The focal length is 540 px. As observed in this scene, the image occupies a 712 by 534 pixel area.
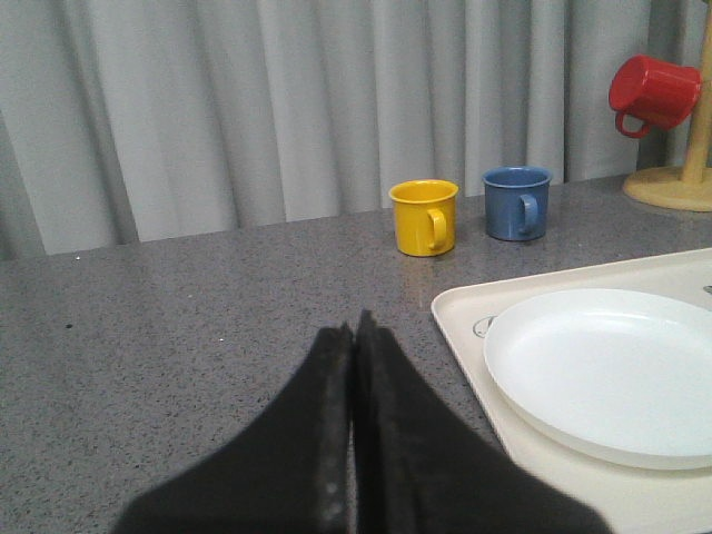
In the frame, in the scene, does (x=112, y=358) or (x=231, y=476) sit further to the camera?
(x=112, y=358)

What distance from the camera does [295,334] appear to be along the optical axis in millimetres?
488

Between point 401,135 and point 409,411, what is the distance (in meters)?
0.699

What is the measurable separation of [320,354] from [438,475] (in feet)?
0.144

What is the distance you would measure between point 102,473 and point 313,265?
31.6 cm

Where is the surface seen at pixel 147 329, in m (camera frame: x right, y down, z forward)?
(-0.200, 0.084, 0.523)

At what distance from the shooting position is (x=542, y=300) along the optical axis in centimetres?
46.2

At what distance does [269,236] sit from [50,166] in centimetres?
28.6

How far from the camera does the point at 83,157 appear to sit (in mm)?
700

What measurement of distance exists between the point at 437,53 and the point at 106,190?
481 millimetres

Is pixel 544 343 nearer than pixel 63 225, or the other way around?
pixel 544 343

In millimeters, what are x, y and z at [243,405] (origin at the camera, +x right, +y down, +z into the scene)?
(-84, 120, 403)

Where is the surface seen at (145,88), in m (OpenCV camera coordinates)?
(-0.261, -0.189, 0.676)

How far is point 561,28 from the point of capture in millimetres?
736

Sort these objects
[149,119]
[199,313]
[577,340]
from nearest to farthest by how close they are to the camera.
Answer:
[577,340] → [199,313] → [149,119]

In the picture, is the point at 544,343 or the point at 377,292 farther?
the point at 377,292

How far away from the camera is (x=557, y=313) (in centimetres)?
45.9

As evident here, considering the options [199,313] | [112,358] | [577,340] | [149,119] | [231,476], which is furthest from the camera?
[149,119]

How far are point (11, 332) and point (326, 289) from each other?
0.315 metres

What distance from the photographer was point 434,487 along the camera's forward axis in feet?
0.206

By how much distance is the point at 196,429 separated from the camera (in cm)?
38.4

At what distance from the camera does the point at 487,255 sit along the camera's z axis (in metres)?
0.602

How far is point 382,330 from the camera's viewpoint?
0.117 meters
